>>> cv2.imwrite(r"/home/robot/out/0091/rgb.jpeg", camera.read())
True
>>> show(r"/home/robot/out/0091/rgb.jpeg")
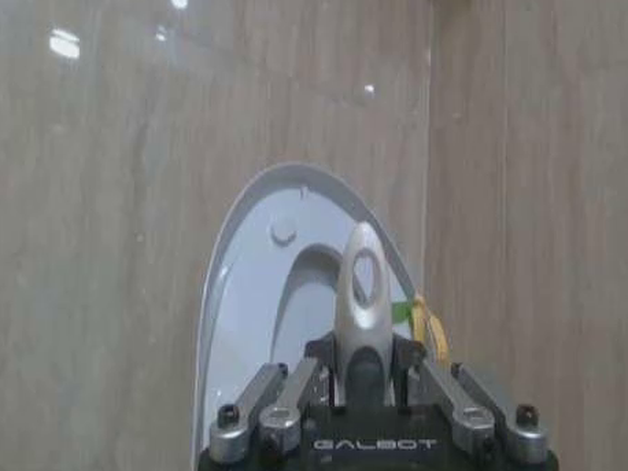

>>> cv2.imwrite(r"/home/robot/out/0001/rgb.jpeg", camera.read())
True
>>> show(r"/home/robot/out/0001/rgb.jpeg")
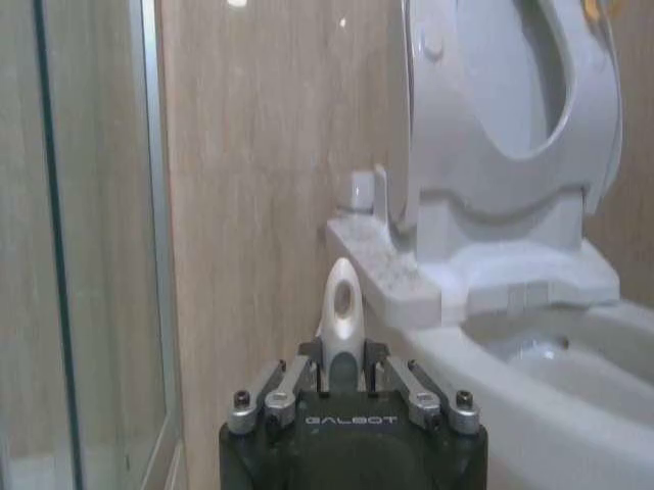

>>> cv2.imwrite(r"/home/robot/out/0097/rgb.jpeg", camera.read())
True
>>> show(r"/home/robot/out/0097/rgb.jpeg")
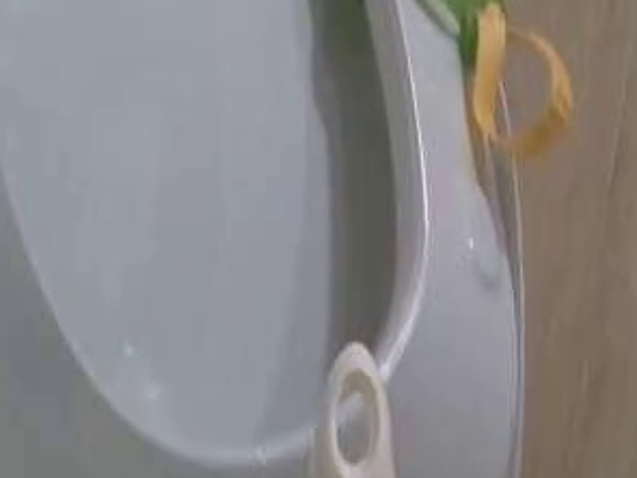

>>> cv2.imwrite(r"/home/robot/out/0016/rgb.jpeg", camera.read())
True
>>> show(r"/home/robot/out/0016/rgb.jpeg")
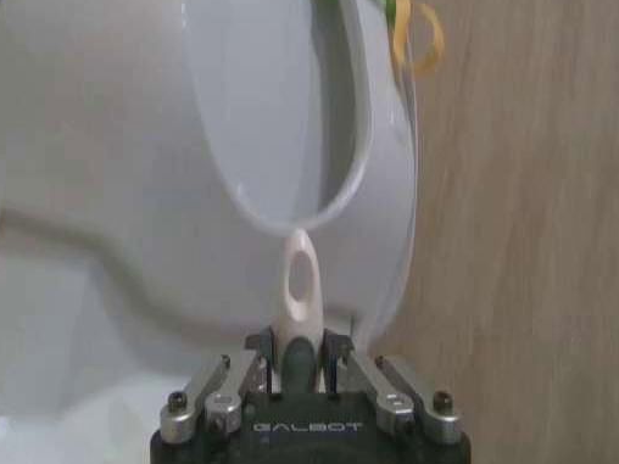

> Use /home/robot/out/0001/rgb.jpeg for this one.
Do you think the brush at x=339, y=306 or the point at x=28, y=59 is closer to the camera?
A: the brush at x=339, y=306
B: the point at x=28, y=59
A: the brush at x=339, y=306
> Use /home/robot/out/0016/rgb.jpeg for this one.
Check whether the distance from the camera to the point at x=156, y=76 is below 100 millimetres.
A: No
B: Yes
A: No
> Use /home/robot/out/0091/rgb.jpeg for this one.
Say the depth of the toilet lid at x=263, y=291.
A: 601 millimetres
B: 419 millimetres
A: 601 millimetres
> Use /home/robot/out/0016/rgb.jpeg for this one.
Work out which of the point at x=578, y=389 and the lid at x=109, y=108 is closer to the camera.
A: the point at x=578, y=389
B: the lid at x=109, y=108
B: the lid at x=109, y=108
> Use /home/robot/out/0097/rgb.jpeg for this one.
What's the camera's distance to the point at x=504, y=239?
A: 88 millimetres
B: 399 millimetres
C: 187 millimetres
B: 399 millimetres
